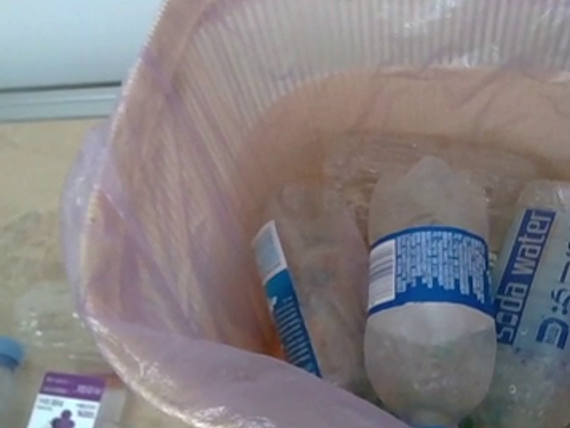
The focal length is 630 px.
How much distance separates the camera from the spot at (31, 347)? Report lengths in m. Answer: 0.53 m, roughly.
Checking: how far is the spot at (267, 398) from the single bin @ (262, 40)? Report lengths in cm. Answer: approx 21 cm
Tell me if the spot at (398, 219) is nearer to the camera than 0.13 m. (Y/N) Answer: N
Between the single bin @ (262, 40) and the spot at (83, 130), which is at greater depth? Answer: It's the spot at (83, 130).
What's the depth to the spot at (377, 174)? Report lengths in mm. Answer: Maybe 375 mm.
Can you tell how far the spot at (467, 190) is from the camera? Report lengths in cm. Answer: Approximately 33 cm.
